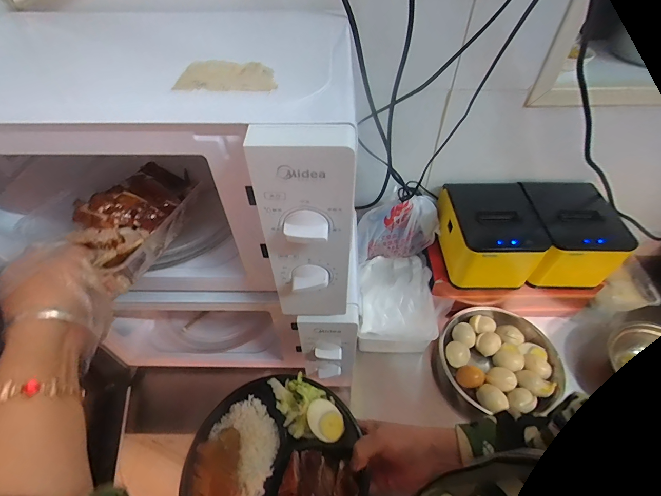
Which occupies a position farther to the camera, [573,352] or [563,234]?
[573,352]

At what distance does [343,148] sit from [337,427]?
0.332 m

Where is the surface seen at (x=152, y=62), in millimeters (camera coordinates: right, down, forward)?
(-263, -274, 496)

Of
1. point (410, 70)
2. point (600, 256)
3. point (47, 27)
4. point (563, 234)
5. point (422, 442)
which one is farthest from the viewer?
point (410, 70)

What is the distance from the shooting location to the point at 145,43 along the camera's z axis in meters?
0.478

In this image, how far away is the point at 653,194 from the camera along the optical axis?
67.2cm

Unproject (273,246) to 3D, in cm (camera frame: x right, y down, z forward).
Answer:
(-5.3, -0.1, 31.3)

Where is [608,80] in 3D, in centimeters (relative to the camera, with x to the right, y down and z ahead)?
(46.8, -28.2, 56.6)

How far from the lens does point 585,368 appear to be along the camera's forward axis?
661mm

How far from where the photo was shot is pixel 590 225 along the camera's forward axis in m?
0.571

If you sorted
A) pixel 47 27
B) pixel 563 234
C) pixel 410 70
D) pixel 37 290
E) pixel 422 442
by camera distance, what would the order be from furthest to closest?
pixel 410 70, pixel 563 234, pixel 47 27, pixel 422 442, pixel 37 290

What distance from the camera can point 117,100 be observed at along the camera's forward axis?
52.1 centimetres

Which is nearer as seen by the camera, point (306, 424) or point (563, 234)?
point (306, 424)

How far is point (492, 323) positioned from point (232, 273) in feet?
1.716

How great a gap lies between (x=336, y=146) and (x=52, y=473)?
0.875 feet

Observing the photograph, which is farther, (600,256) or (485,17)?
(600,256)

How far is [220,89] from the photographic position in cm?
28.2

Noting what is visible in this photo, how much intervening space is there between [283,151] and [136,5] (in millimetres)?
407

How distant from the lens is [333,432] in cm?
39.8

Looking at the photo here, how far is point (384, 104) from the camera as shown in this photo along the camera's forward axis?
498 mm

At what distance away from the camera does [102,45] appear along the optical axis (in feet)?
1.562

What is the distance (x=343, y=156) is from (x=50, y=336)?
0.806ft

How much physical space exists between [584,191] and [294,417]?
0.637 metres
